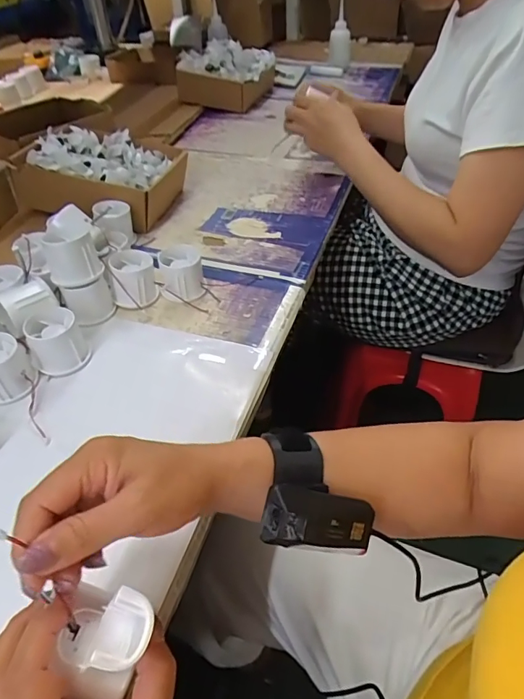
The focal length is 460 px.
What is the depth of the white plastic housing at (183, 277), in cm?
56.8
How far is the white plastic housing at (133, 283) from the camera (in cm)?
55.2
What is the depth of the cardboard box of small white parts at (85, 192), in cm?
72.7
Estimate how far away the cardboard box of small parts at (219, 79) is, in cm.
110.1
